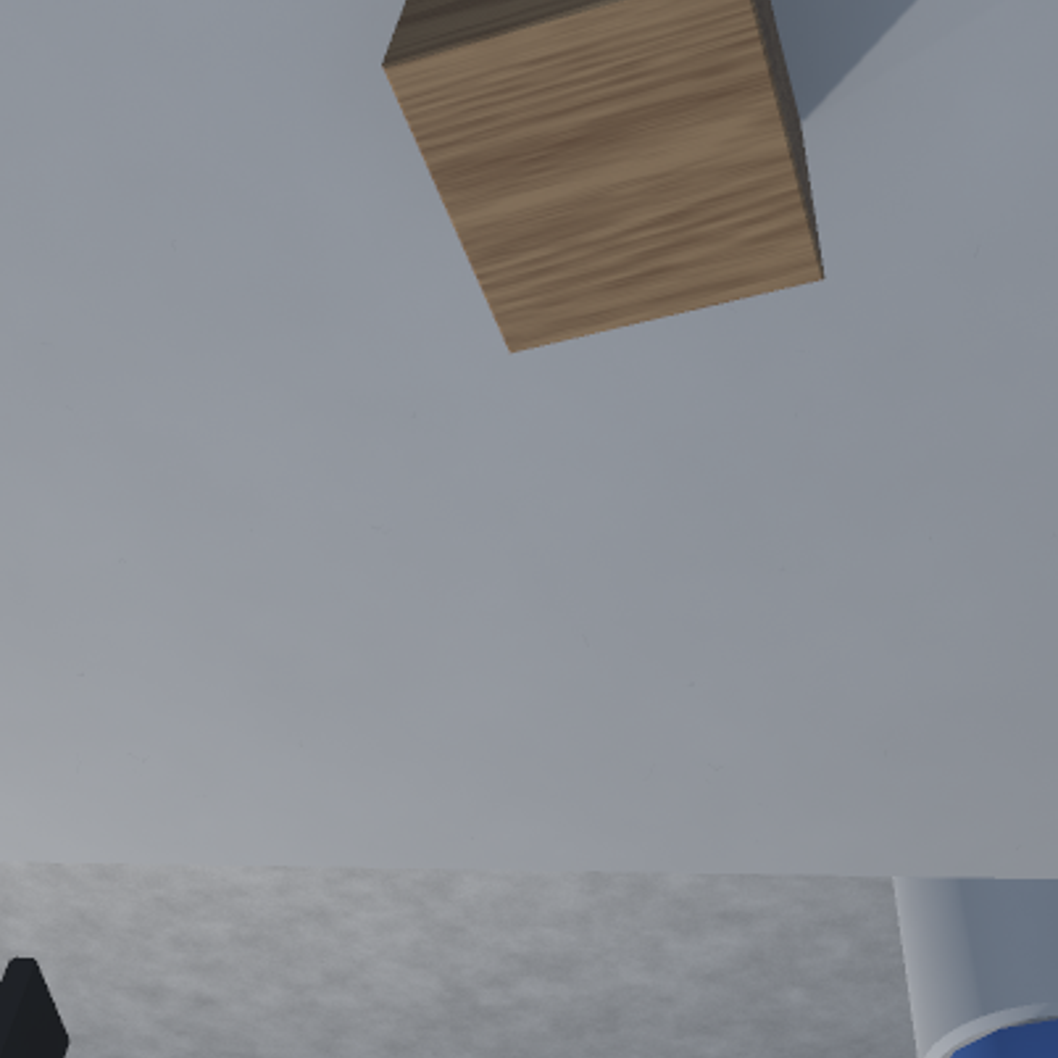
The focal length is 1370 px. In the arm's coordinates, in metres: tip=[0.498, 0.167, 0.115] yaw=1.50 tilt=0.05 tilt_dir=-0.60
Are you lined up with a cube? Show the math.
Cube: pixel (609, 103)
Going straight down, the gripper lands at: (632, 199)
Error right in the image ≈ -0.003 m
Error up in the image ≈ 0.016 m
Image right, in the arm's axes = (cos(yaw), sin(yaw)) = (cos(1.50), sin(1.50)) = (0.071, 0.997)
Image up, in the arm's axes = (-sin(yaw), cos(yaw)) = (-0.997, 0.071)
Move = error right * image right + error up * image up = -0.003 * (0.071, 0.997) + 0.016 * (-0.997, 0.071) = (-0.016, -0.002) m
Target = tip + move = (0.498, 0.167) + (-0.016, -0.002) = (0.482, 0.165) m
Distance to move = sqrt((-0.016)^2 + (-0.002)^2) = 0.016 m
Lined up (within 0.02 m)? 0.016 < 0.02, so yes
